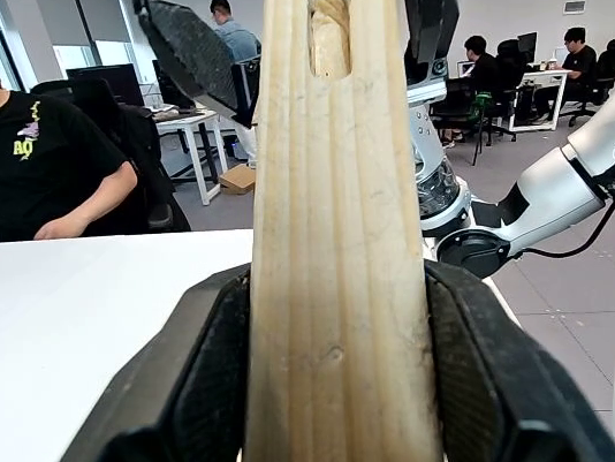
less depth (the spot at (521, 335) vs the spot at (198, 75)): the spot at (521, 335)
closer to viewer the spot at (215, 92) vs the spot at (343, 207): the spot at (343, 207)
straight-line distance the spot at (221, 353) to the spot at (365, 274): 1.3 in
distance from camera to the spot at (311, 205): 3.3 in
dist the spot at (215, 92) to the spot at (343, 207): 3.0 in
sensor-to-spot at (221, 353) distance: 2.6 in
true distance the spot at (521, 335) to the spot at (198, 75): 4.5 in
